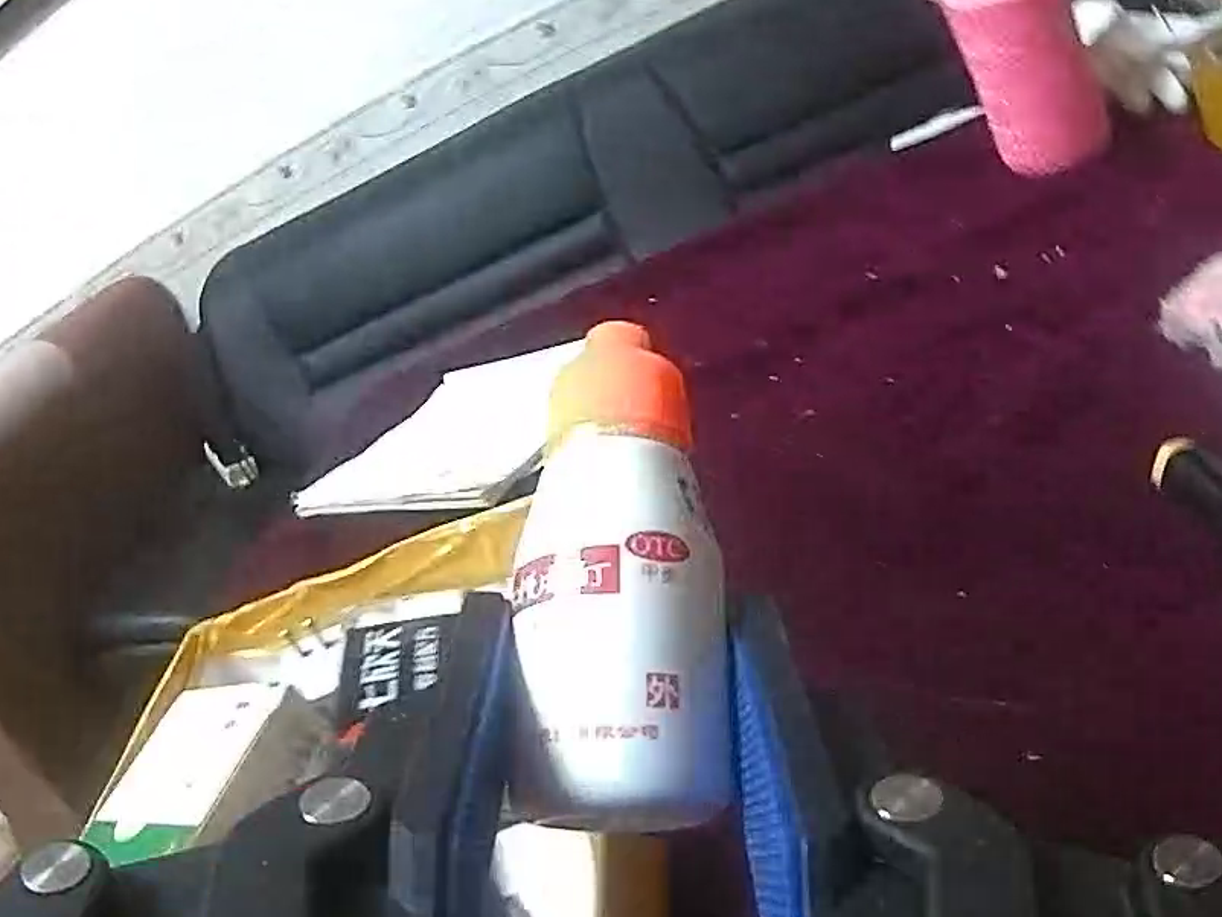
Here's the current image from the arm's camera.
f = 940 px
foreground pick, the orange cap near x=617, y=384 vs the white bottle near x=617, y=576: white bottle
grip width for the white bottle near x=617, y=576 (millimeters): 26
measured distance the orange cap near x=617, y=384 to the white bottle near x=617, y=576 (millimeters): 31
